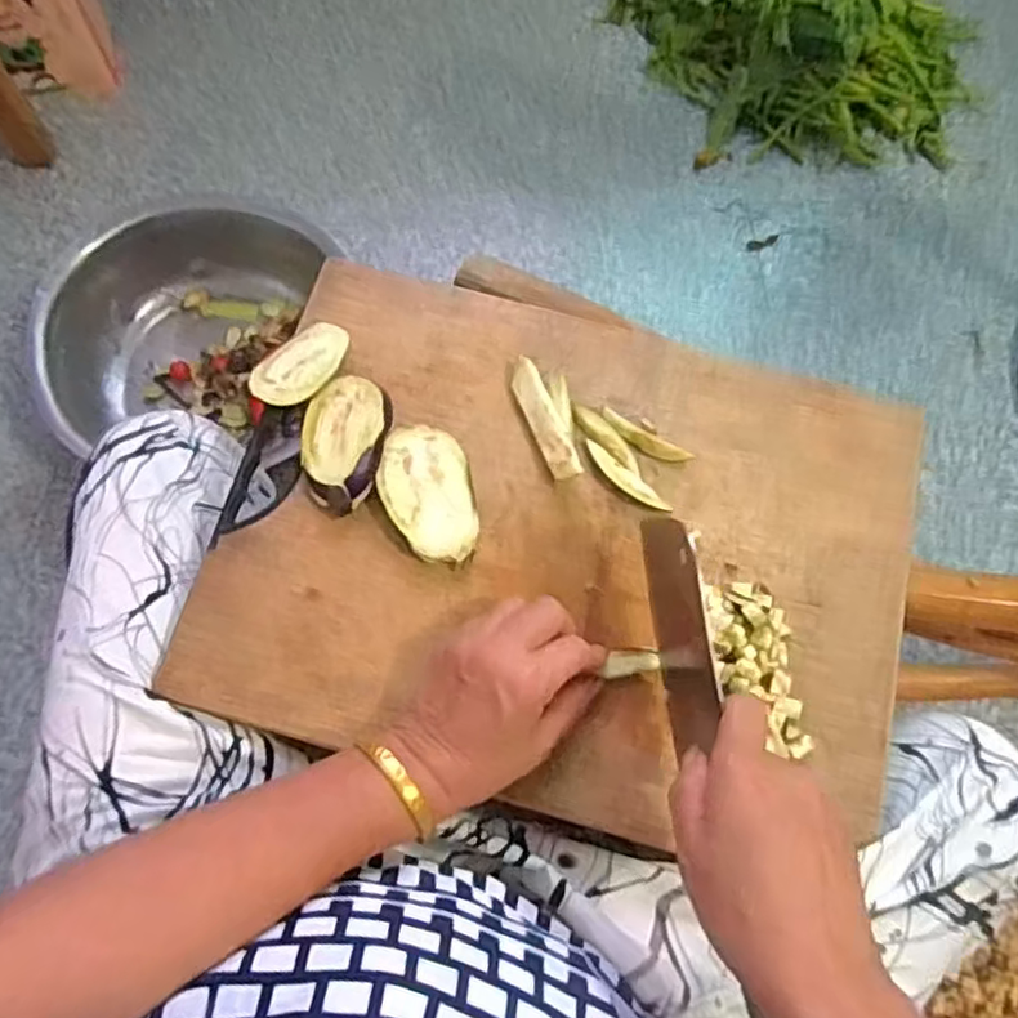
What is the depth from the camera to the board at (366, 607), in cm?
47.4
